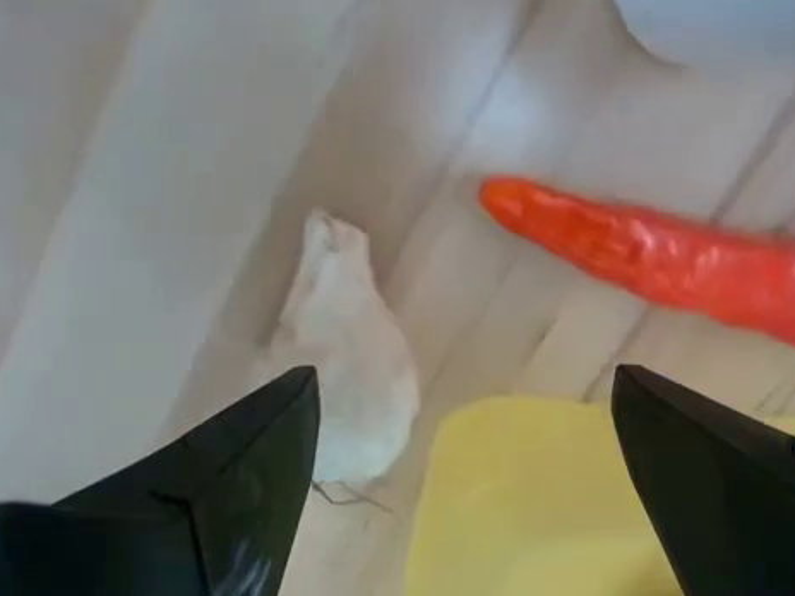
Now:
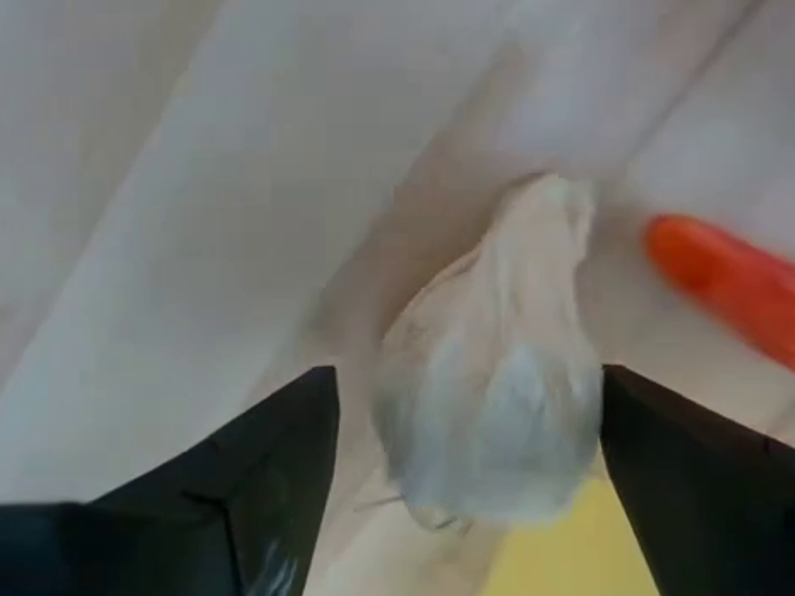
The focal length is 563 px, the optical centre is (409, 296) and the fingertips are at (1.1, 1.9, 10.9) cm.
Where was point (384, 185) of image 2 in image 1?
[273, 179]
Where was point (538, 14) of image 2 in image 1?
[381, 15]
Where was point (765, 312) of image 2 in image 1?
[590, 246]
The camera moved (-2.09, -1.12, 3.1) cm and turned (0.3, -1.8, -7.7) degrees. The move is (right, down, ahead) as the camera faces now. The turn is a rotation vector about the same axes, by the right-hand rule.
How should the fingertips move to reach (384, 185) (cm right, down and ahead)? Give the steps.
Match in image 1: (273, 179)
Lens distortion: small
With the camera's turn undone = (273, 179) rotated by (-0.3, 1.8, 7.7) degrees = (308, 167)
Shift in x = 308 − 384 = -76 px
Pixels from centre = 308 − 409 = -101 px
Depth = (focal length × move right − pixels from centre × move ahead) ÷ shift = (563 × (-2.09) − (-101) × 3.1) ÷ (-76) = (-1176.67 − (-313.1)) ÷ (-76) = -863.57 ÷ (-76) = 11.4 cm
Right of the camera = (x − centre x) × depth ÷ focal length = (384 − 409) × 11.4 ÷ 563 = -0.5 cm
Down from the camera = (y − centre y) × depth ÷ focal length = (185 − 296) × 11.4 ÷ 563 = -2.2 cm
Offset = (right, down, depth) − fingertips = (-0.5, -2.2, 11.4) − (1.1, 1.9, 10.9) = (-1.6, -4.1, 0.5) cm
Is that point where the fingertips would close? no
